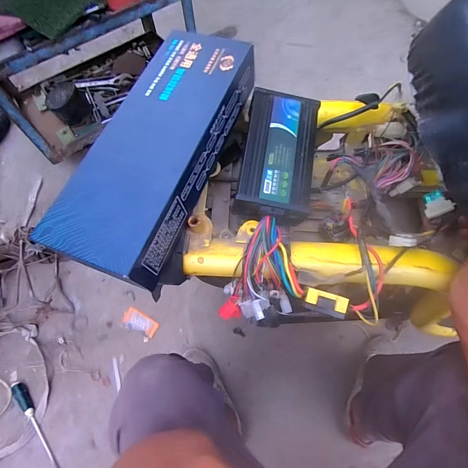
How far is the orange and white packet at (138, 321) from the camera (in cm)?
90.1
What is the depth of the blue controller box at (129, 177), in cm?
32.3
